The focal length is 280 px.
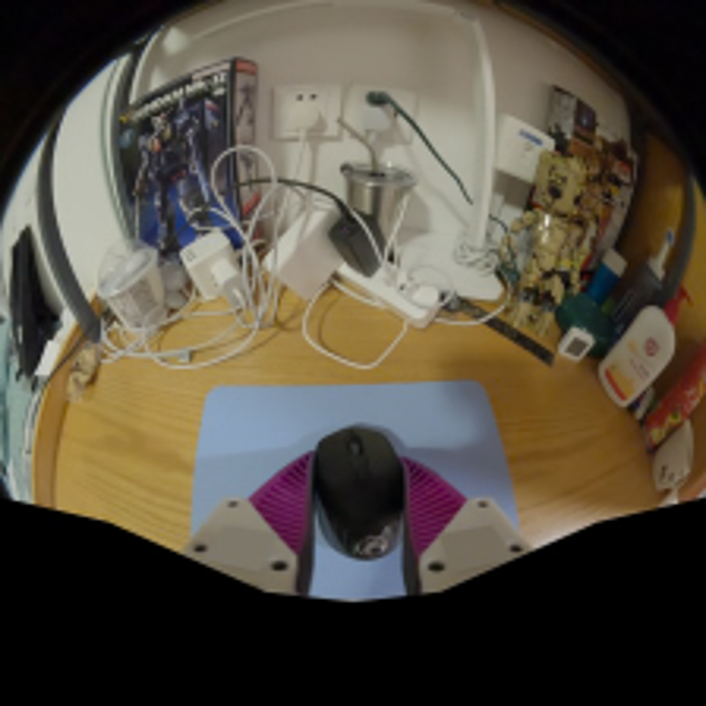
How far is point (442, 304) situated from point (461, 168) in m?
0.227

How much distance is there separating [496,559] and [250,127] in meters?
0.473

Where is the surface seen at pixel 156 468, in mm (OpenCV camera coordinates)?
(-189, 111, 194)

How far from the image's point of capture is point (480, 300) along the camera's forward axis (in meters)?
0.355

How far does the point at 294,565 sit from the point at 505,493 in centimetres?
21.8

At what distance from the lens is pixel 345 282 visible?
352 millimetres

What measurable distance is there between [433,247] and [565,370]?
0.275 metres

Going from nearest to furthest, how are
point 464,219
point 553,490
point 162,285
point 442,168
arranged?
1. point 553,490
2. point 162,285
3. point 442,168
4. point 464,219

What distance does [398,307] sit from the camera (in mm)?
302

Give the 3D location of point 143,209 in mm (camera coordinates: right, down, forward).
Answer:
(-318, -215, 276)

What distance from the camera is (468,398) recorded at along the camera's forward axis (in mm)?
263

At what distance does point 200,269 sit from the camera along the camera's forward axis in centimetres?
29.4

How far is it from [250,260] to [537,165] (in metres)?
0.434

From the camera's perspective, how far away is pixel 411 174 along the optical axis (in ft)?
0.993

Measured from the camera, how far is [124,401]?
0.229m

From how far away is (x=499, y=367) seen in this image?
0.292m

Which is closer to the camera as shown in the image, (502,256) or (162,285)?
(162,285)

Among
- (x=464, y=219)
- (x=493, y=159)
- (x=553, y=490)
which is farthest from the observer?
(x=464, y=219)

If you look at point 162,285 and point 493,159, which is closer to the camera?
point 493,159

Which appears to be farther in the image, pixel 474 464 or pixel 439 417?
pixel 439 417

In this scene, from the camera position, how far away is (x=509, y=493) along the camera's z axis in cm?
20.0

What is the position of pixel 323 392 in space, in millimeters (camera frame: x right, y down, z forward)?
(-29, 38, 259)

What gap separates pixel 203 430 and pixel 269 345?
0.116m
